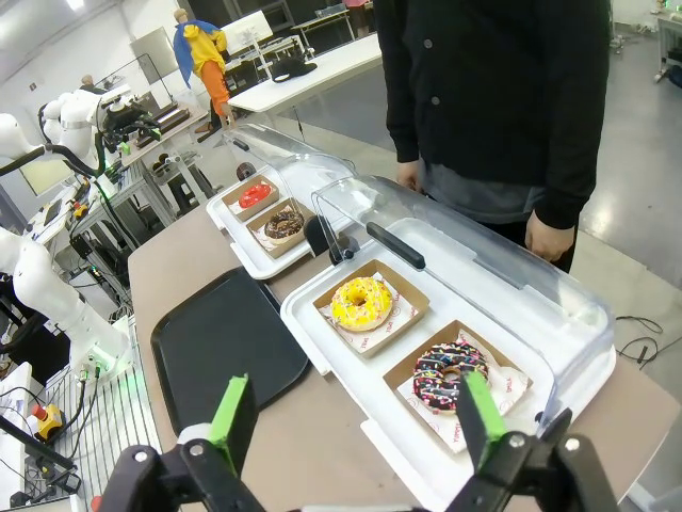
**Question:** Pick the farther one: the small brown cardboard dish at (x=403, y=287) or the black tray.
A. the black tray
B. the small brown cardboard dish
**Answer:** A

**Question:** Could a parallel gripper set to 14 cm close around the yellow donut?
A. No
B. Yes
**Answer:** B

